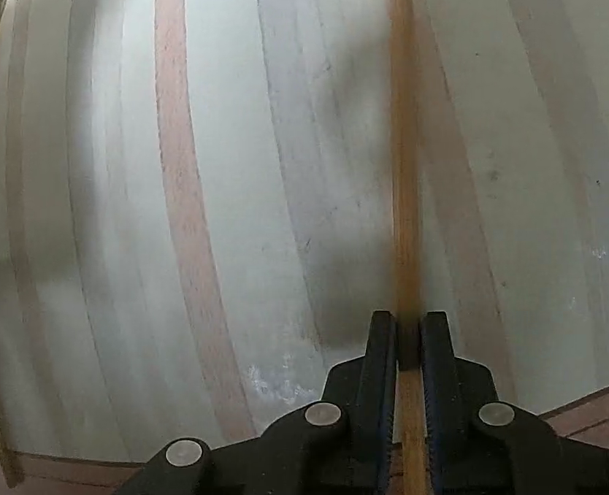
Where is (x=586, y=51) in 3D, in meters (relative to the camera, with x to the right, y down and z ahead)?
(0.084, -0.060, 0.109)

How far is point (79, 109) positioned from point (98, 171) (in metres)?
0.026

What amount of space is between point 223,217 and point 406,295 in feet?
0.190

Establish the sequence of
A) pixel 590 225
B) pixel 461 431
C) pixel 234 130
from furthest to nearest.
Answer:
1. pixel 234 130
2. pixel 590 225
3. pixel 461 431

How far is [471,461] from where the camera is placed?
66mm

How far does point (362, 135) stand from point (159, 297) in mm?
81

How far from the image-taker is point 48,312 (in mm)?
151

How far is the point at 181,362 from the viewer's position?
13.9 centimetres

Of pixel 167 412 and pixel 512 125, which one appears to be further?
pixel 167 412

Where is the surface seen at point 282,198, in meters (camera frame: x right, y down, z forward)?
(-0.006, -0.014, 0.130)

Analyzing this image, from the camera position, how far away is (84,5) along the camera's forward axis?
146mm

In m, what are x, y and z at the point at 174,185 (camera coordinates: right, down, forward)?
(-0.042, -0.018, 0.137)

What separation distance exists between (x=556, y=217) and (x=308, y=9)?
98 millimetres

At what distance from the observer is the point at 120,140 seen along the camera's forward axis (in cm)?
14.2

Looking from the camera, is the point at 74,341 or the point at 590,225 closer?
the point at 590,225

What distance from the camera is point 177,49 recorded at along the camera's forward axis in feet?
0.447

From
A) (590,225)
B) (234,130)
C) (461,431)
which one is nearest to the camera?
(461,431)

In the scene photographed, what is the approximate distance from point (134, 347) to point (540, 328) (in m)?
0.129

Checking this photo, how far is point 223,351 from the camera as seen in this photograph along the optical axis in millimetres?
136

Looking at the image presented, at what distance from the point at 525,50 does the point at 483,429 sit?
4.22 inches

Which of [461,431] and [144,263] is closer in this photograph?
[461,431]

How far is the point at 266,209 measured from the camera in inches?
5.16

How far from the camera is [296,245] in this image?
12.9 centimetres
